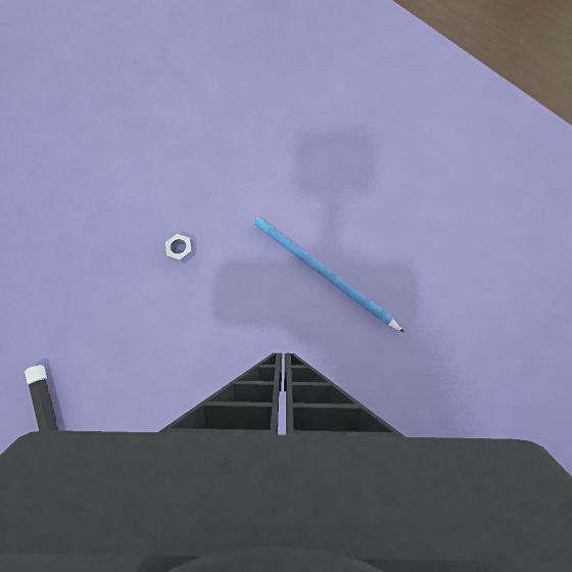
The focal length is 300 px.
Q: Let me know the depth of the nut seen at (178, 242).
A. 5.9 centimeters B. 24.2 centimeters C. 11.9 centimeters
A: B
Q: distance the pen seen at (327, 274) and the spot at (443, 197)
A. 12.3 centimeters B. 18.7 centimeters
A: A
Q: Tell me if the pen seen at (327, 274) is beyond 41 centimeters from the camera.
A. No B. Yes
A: A
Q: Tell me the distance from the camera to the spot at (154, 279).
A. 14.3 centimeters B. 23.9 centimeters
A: B
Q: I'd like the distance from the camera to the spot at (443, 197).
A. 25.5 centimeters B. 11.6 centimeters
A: A
